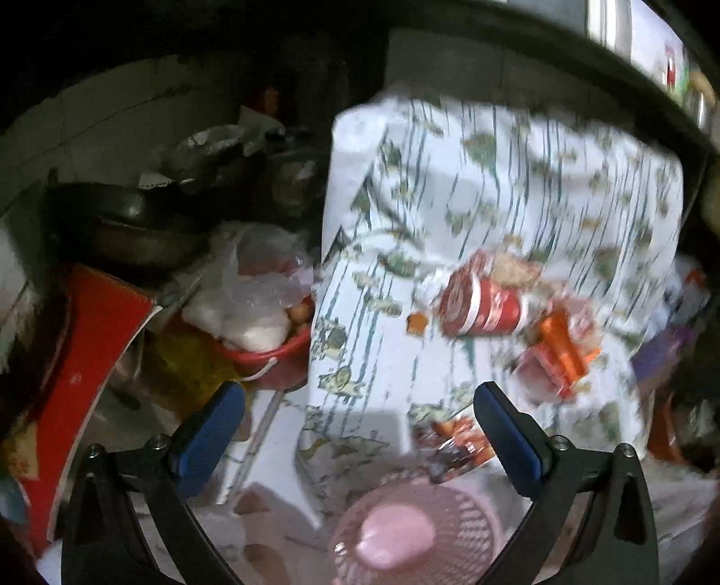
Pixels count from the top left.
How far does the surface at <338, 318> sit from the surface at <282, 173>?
approx. 27.6 cm
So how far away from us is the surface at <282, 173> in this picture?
approx. 42.3 cm
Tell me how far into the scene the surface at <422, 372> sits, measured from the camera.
approx. 29.2 cm
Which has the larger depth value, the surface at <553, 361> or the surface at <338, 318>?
the surface at <338, 318>
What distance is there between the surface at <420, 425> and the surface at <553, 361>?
approx. 15.7 cm
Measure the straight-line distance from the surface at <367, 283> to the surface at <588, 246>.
approx. 38.5 cm
